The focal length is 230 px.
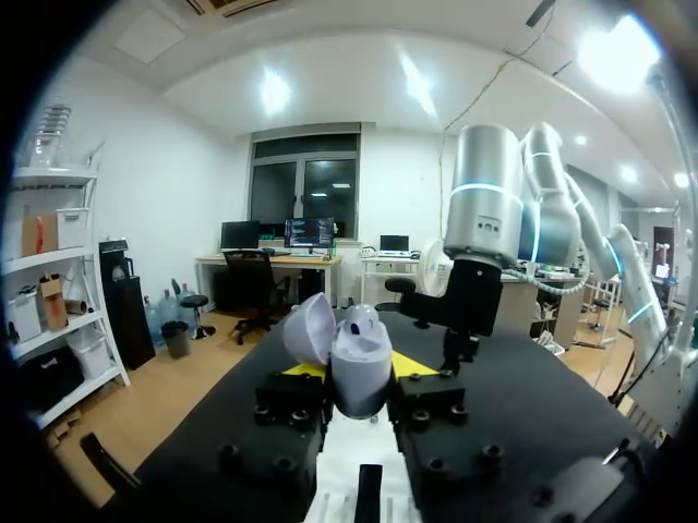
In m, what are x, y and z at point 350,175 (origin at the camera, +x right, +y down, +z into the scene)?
(-0.118, -1.231, 2.949)

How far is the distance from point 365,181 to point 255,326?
218.5cm

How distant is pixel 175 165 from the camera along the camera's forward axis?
169.1 cm

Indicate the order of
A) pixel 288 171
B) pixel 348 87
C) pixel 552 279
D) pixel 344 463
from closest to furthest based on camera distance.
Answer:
pixel 344 463 → pixel 552 279 → pixel 348 87 → pixel 288 171

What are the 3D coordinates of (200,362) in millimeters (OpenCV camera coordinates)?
(-1278, 770, 1398)

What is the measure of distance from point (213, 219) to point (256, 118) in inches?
56.34

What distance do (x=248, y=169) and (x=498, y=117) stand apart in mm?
3566

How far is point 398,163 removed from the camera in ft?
9.049

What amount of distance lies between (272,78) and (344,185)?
68.22 inches

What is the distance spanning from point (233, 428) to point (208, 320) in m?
2.609

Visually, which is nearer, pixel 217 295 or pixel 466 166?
pixel 466 166

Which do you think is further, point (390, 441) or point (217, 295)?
point (217, 295)

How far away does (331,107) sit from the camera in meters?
2.226

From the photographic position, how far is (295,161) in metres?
2.985

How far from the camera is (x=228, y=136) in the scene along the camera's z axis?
2.491 m

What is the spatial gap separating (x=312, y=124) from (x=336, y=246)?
1807 mm

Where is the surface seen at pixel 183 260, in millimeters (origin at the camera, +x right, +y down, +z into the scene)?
(-1973, -63, 2029)

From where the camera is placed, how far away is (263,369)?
365 mm

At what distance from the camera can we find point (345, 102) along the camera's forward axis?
2.133 m

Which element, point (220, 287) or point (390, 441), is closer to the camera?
point (390, 441)

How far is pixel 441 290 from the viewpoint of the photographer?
4.143ft

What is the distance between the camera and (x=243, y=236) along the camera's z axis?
2562 mm

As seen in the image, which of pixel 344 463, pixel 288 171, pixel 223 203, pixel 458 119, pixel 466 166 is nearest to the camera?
pixel 344 463
